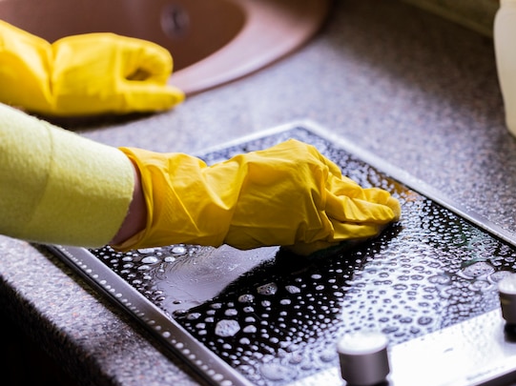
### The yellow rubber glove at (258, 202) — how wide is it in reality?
about 9 centimeters

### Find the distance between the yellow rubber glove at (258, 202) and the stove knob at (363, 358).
about 23 centimeters

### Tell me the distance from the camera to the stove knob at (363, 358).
about 119 centimeters

